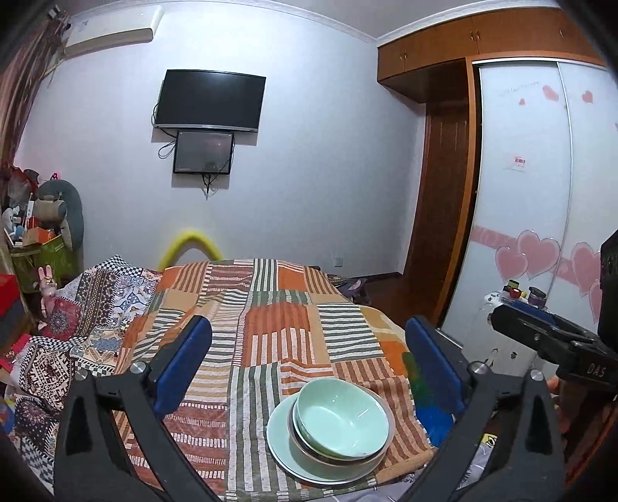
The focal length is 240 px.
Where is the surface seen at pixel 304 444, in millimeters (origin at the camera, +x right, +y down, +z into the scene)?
(-7, 239, 218)

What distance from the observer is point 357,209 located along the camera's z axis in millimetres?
2106

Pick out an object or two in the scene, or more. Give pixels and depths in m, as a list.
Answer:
- TV [210, 98]: 1.241 m
- striped patchwork cloth [270, 316]: 0.614 m
- pale green bowl [343, 417]: 0.302 m
- pale green plate [279, 432]: 0.284 m

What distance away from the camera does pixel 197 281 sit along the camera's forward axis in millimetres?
855

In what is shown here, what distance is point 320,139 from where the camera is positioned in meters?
1.747

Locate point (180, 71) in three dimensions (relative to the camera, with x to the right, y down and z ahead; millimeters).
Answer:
(-864, -1191, 1071)

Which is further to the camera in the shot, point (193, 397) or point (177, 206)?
point (177, 206)

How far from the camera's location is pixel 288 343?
494 mm

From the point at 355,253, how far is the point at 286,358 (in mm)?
1893

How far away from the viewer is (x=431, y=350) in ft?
0.288

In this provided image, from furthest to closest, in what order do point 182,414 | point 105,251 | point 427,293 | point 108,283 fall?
point 427,293, point 105,251, point 108,283, point 182,414

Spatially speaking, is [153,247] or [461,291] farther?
[153,247]

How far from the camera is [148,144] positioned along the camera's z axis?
3.975 feet

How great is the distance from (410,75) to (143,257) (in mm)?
2556

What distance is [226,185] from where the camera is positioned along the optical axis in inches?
61.27

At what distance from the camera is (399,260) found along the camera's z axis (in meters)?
2.579

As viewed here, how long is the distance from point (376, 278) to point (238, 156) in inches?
71.76

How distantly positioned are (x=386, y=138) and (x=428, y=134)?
1.783 ft
